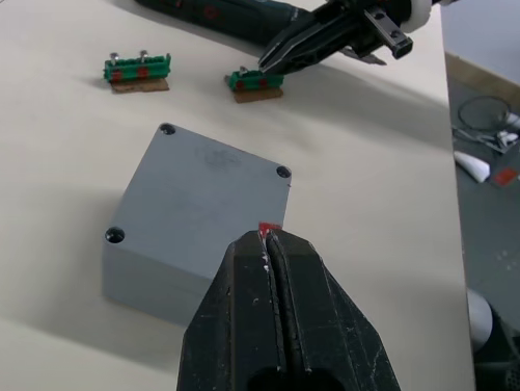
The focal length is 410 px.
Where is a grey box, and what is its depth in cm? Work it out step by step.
Position in the image: (198, 191)
Edges: (160, 316), (225, 144)
Size in pixels = sqrt((225 - 160)**2 + (316 - 144)**2) = 184 px
Physical size ~ 9.2 cm
Distance = focal length * physical size / size in pixels = 410 * 9.2 / 184 = 20.5 cm
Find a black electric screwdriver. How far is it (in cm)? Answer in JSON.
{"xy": [223, 8], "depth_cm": 34.0}
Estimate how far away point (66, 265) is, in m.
0.20
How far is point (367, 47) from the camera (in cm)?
30.6
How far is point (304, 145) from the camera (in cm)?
30.7
